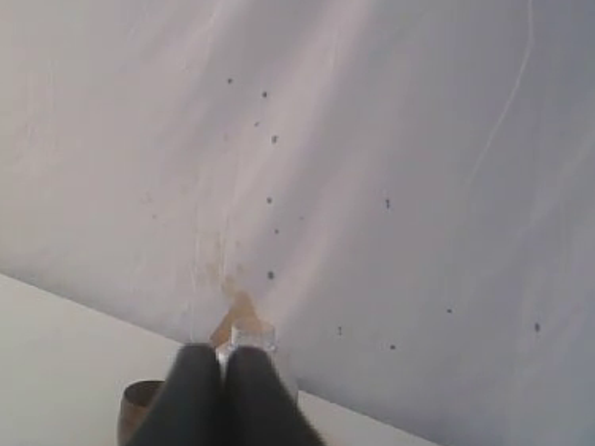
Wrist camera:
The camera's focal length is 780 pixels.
[request] In this image, is the spot at pixel <146, 234> over 460mm away from the camera? Write 1 for yes and 0 for no.
[reply] 1
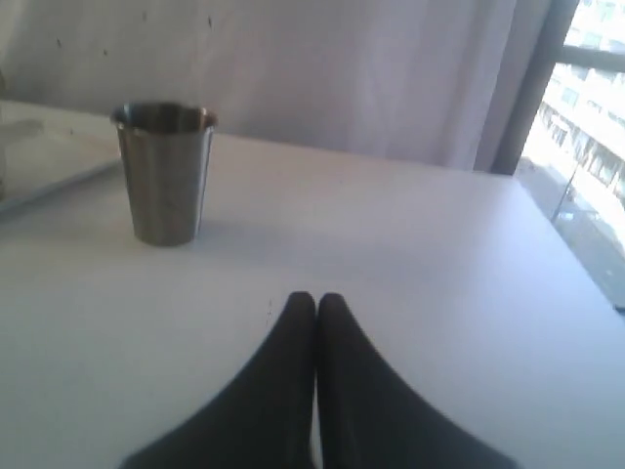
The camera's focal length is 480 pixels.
[request] In this image, is the spot at pixel <145, 29> over 2000mm away from the camera? Write 1 for yes and 0 for no.
[reply] 0
